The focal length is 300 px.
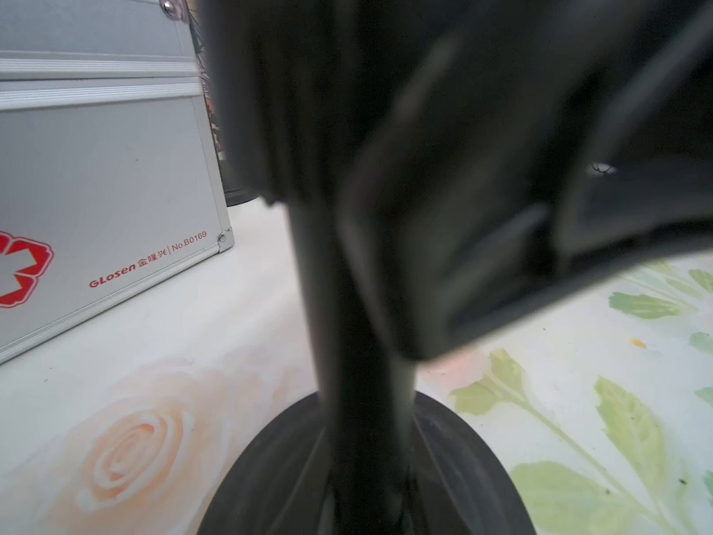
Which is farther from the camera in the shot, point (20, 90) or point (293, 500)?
point (20, 90)

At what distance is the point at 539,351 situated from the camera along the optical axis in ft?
0.580

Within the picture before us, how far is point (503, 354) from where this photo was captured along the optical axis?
0.175m

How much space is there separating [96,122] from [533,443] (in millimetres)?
262

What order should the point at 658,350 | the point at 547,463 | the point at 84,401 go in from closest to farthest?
1. the point at 547,463
2. the point at 84,401
3. the point at 658,350

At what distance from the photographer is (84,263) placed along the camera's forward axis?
7.03 inches

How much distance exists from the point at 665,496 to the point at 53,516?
0.235 meters

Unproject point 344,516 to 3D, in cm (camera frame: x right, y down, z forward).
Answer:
(-0.2, 5.5, 7.3)

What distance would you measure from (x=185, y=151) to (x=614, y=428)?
0.940 feet

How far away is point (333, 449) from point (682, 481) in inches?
6.38

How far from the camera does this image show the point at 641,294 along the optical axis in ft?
0.727

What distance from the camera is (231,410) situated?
149 mm

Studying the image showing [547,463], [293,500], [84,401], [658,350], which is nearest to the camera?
[293,500]

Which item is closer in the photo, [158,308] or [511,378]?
[511,378]

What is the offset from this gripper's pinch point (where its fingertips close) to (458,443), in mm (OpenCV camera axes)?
(39, 24, 33)

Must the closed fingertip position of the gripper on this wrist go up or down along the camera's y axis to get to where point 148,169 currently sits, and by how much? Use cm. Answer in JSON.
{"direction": "up", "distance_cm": 10.4}

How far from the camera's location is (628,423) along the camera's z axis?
0.464ft

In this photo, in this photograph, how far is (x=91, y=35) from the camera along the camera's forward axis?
0.151 metres

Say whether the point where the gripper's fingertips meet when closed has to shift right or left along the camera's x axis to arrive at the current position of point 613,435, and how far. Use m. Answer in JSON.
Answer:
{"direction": "right", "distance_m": 0.116}

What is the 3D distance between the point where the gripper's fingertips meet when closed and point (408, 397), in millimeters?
45

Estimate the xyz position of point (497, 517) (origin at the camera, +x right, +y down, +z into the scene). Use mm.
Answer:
(52, 85, 108)

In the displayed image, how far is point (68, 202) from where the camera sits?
16.4cm

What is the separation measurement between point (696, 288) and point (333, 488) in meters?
0.327

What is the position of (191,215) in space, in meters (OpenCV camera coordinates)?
(-0.118, -0.036, 0.223)

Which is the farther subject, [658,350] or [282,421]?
[658,350]

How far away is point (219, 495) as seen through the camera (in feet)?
0.389

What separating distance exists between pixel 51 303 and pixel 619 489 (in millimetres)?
286
